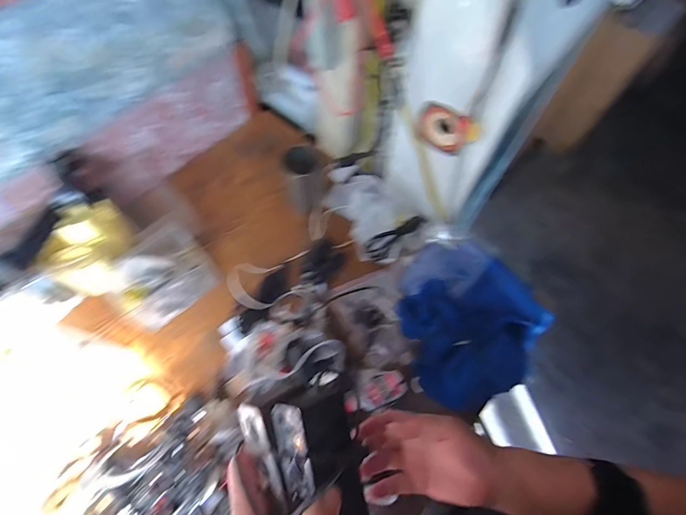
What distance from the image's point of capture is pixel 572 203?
61.70 inches

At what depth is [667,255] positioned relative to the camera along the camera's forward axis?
1.427 metres

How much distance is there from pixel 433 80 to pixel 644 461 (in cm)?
138.2

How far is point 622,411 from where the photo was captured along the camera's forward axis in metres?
1.195

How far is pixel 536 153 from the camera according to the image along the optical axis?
5.021 ft

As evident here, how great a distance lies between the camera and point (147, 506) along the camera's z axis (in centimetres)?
45.3

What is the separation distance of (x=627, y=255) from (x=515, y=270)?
16.01 inches

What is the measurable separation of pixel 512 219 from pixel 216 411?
1.396 meters

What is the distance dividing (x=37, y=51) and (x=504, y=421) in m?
1.416

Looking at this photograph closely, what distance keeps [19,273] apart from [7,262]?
0.020 metres

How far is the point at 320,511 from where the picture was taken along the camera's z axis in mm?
240

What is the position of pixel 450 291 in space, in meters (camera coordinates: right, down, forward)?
(0.171, 0.055, 0.580)

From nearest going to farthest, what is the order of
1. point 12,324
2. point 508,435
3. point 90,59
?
point 90,59
point 12,324
point 508,435

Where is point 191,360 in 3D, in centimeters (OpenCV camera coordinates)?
(-24.1, 16.3, 58.1)

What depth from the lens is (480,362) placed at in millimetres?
505

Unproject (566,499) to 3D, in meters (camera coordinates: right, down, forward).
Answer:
(0.190, 0.205, 0.310)

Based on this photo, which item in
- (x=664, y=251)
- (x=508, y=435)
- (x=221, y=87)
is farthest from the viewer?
(x=664, y=251)

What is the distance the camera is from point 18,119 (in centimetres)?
47.2

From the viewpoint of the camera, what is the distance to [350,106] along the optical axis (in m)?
0.611

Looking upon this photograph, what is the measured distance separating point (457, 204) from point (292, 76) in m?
0.424

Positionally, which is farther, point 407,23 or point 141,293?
point 141,293

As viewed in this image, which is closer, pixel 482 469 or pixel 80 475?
pixel 482 469
